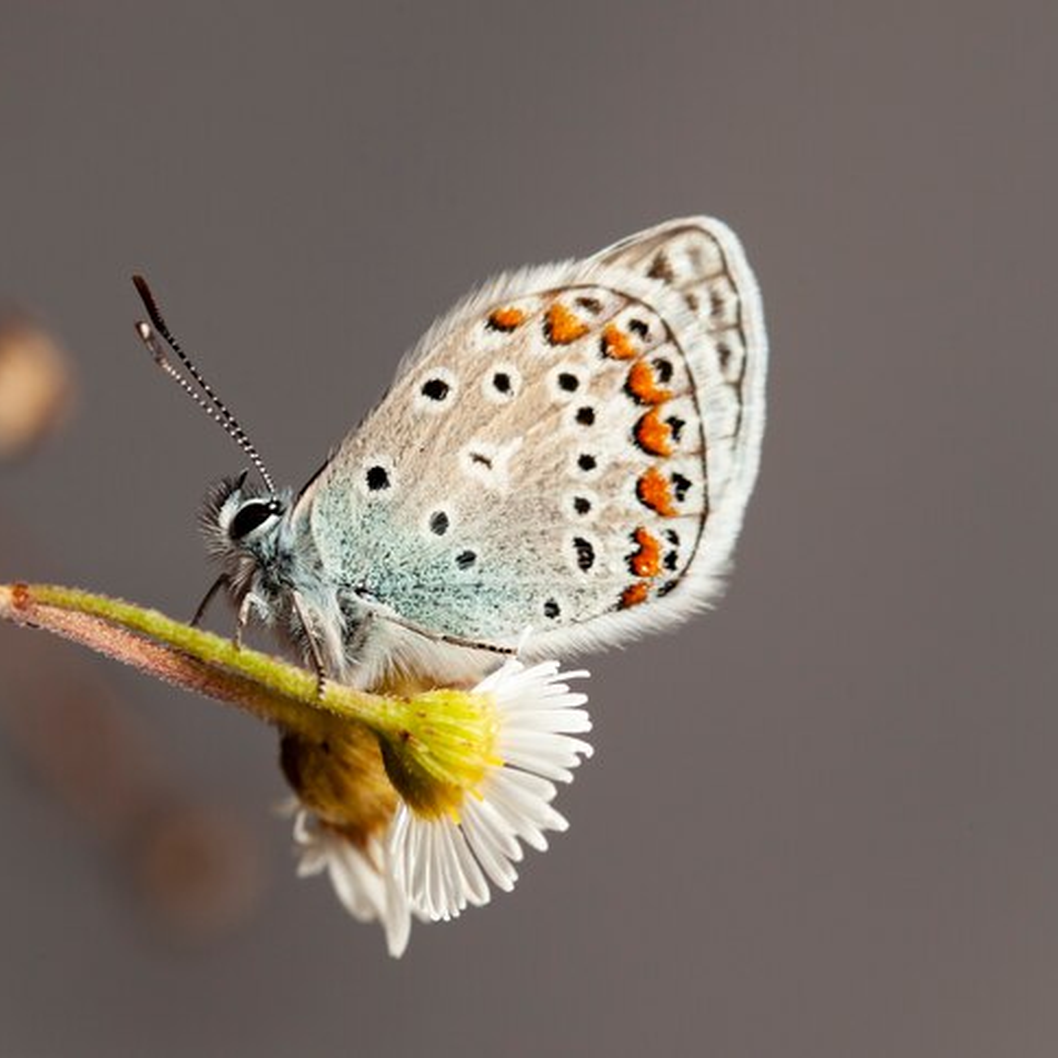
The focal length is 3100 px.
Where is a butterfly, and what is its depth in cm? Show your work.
Position in the image: (516, 471)
Edge pixels: (197, 619), (761, 335)
Apparent size = √((761 - 197)² + (619 - 335)²) = 631 px
Physical size ≈ 1.8 cm
Distance from the camera = focal length · physical size / apparent size = 3100 · 1.8 / 631 = 8.8 cm
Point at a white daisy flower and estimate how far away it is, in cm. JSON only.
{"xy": [464, 816], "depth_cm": 8.5}
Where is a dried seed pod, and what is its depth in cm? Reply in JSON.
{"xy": [5, 385], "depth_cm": 9.8}
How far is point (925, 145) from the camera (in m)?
0.144
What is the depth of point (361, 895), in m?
0.091
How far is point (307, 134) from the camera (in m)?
0.143
